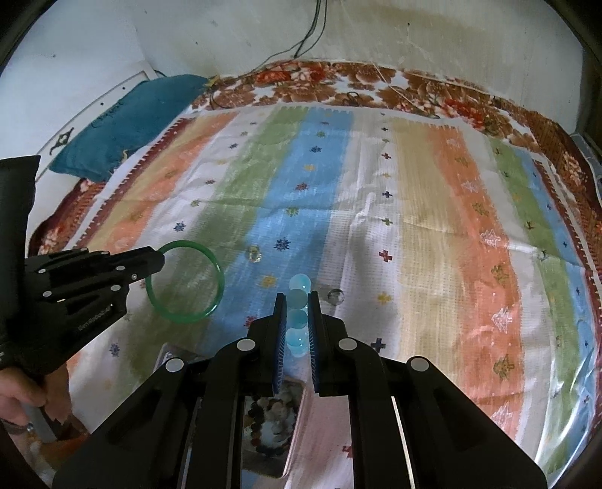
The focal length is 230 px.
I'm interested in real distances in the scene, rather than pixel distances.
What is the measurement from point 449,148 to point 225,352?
57.8 cm

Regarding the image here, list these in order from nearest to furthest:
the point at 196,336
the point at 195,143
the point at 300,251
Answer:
1. the point at 196,336
2. the point at 300,251
3. the point at 195,143

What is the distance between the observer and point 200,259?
0.32 m

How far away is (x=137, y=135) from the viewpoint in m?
0.56

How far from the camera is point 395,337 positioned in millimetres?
223

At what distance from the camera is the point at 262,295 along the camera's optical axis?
27.8 centimetres

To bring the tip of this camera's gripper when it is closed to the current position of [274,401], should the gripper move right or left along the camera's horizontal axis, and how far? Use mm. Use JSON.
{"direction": "left", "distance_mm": 28}

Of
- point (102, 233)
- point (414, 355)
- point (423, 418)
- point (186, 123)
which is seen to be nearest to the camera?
point (423, 418)

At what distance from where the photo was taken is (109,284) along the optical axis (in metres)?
0.11

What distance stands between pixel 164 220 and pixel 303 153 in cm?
29.6

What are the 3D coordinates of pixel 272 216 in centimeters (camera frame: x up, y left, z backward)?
(4.5, 4.3, -35.0)

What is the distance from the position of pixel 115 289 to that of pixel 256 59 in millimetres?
995

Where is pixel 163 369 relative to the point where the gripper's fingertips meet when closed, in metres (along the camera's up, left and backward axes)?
(-0.005, 0.047, 0.070)

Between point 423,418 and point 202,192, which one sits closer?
point 423,418

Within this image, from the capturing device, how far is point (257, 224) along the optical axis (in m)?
0.34

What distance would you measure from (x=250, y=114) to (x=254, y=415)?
68.4 cm

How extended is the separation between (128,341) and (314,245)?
30.1cm

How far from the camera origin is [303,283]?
0.419ft

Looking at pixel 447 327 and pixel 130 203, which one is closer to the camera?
pixel 447 327

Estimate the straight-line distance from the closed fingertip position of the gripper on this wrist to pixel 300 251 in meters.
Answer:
0.18

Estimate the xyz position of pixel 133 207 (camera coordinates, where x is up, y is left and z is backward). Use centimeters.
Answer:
(8.6, 37.2, -41.2)

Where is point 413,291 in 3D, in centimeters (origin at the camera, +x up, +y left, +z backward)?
(-5.5, -13.7, -25.5)

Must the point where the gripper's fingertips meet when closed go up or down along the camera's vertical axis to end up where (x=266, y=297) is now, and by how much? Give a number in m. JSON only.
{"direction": "down", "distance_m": 0.026}

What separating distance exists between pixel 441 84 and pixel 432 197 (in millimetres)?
594

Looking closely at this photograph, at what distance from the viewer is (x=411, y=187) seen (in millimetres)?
351

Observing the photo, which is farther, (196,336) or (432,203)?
(432,203)

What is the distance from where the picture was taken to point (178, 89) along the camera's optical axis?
65.6 cm
